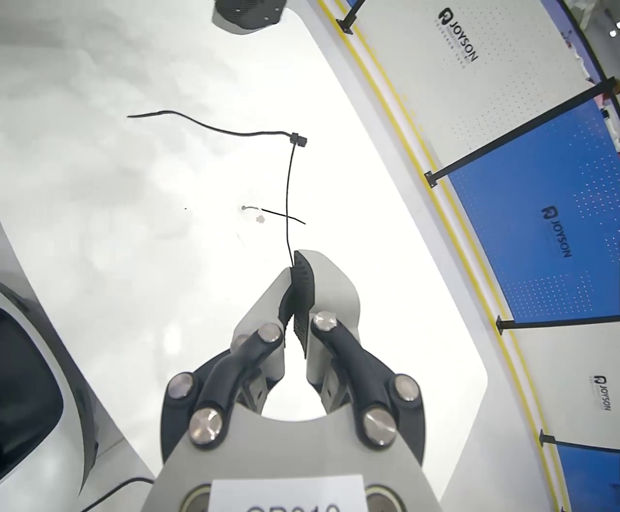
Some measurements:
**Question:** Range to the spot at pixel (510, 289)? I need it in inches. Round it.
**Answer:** ~68 inches

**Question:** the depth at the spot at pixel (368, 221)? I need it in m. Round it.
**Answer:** ~0.43 meters

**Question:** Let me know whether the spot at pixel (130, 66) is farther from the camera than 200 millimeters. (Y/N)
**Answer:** Y

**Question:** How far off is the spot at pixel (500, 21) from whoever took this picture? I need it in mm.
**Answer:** ~1057 millimeters

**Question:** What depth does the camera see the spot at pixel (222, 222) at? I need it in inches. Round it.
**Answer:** ~11 inches

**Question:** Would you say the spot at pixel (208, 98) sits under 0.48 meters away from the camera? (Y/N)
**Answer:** Y

